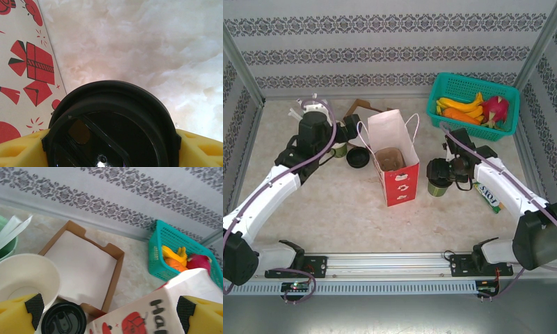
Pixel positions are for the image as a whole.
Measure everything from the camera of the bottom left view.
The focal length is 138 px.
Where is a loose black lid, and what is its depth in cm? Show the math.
Pixel: (64, 320)
Opposite edges: (43, 317), (85, 317)
Size in pixels = 85 - 43 = 42 px
Physical size: about 8.8 cm
Distance = focal length * physical size / size in pixels = 138 * 8.8 / 42 = 28.9 cm
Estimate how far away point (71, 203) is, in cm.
48.3
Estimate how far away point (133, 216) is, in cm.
56.8
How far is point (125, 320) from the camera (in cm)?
19.2
